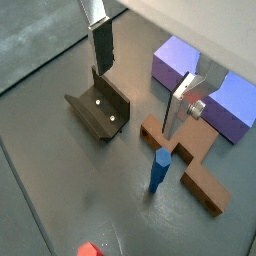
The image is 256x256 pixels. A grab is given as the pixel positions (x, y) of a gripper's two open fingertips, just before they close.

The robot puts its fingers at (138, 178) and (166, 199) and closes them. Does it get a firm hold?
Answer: No

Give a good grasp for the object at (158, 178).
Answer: [[145, 160], [172, 178]]

